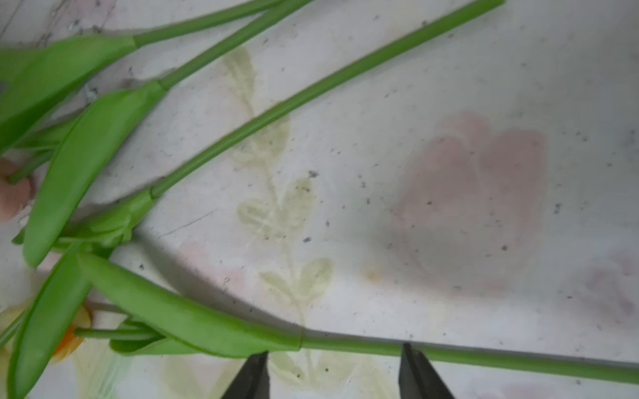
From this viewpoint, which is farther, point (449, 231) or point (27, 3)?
point (27, 3)

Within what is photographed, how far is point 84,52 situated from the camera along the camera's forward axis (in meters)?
0.149

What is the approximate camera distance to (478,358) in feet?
0.449

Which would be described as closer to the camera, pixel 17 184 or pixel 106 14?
pixel 106 14

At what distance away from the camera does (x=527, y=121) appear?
0.113m

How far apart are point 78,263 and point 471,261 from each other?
7.22 inches

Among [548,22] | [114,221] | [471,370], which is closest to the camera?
[548,22]

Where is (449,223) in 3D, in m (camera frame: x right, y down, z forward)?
(0.053, 0.009, 0.129)

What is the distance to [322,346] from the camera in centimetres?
15.5

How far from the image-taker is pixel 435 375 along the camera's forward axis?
80 millimetres

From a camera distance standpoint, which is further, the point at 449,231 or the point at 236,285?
the point at 236,285

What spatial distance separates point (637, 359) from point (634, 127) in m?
0.082

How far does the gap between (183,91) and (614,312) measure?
19.8 centimetres

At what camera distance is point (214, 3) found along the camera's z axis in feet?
0.455

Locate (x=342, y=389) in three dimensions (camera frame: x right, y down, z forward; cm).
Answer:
(1.2, 8.7, 16.1)

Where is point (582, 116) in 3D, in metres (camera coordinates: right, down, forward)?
(0.091, -0.027, 0.107)

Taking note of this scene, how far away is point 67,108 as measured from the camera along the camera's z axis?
177 millimetres

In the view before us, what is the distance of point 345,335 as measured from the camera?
0.505 feet

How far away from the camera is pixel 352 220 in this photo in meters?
0.141

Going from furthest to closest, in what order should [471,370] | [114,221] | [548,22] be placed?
[114,221] > [471,370] > [548,22]

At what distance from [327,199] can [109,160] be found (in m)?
0.109

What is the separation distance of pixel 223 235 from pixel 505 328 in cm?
13.2

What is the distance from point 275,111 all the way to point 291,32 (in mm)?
30
